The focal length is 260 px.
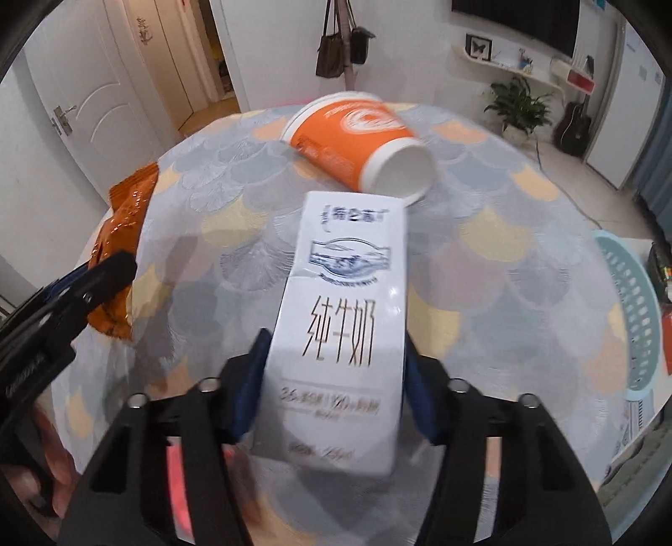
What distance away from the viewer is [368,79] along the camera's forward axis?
1.260 m

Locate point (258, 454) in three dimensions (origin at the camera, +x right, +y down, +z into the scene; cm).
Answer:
(-2.9, 6.8, 7.7)

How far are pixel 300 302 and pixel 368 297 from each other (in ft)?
0.094

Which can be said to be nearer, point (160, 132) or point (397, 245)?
point (397, 245)

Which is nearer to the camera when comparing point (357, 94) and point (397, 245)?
point (397, 245)

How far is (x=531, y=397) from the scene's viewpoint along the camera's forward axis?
6.0 centimetres

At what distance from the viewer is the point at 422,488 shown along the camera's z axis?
89 millimetres

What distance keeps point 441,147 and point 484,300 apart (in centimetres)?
15.5

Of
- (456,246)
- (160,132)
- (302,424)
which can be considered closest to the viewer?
(302,424)

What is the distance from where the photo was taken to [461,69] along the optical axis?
111.9 cm

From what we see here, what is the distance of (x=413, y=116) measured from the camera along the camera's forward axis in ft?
0.784

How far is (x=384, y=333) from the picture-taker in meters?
0.099

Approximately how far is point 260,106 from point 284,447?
1.824 metres

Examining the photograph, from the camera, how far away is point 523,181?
0.180 m

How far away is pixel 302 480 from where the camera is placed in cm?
9.8

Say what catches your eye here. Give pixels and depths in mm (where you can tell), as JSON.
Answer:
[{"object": "blue basket", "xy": [634, 294]}, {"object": "orange cup", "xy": [357, 143], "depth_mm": 149}, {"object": "white milk carton", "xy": [345, 319], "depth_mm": 102}]

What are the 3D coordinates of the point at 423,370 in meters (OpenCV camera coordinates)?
(0.032, 0.035, 0.085)

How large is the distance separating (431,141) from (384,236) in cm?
16.2
